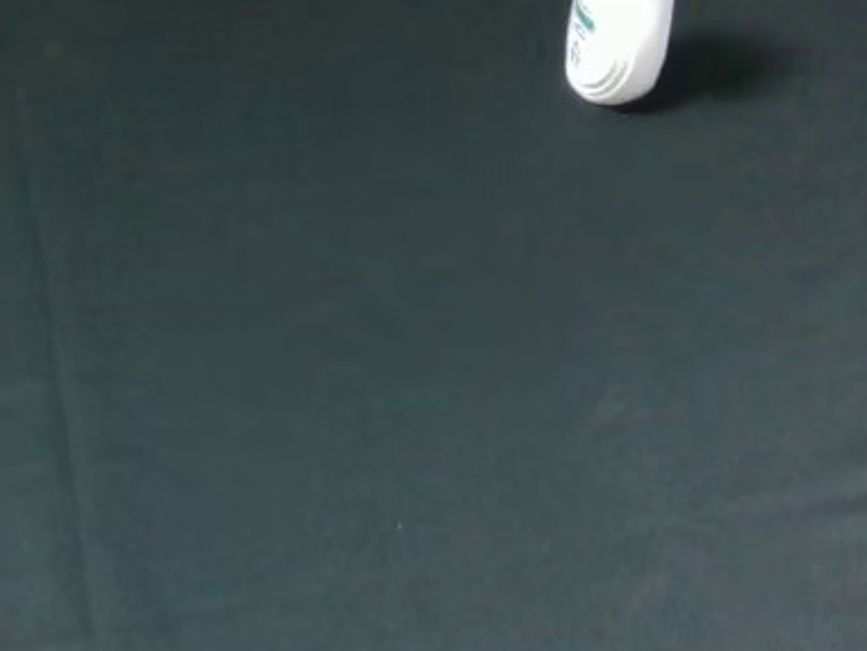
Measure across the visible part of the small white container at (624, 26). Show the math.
True size ≈ 4.1 cm
Opposite edges: (570, 16), (669, 29)
Apparent size = √((669 − 570)² + (29 − 16)²) = 100 px
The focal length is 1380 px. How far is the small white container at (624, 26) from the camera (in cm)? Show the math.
Depth = focal length × true size ÷ apparent size = 1380 × 4.1 ÷ 100 = 56.6 cm
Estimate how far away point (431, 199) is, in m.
0.58
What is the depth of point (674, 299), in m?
0.55
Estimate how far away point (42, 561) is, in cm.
49.5
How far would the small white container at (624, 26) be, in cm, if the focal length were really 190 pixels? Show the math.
Depth = focal length × true size ÷ apparent size = 190 × 4.1 ÷ 100 = 7.8 cm
